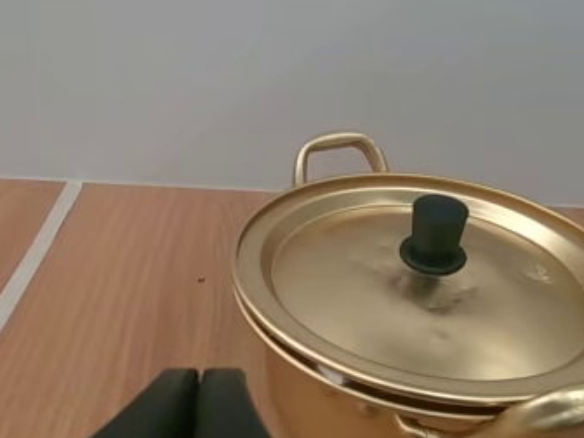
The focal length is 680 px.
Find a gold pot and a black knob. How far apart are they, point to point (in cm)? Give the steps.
Gold pot: at (437, 338), depth ≈ 24.7 cm
Black knob: at (435, 233), depth ≈ 27.3 cm
Offset across the image ≈ 3.8 cm
Depth offset = 27.3 - 24.7 = 2.6 cm
Straight-line distance = sqrt(offset across the image^2 + depth offset^2) = sqrt(3.8^2 + 2.6^2) = 4.6 cm
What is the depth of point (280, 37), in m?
0.441
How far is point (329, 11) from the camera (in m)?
0.431
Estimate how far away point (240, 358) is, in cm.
34.2
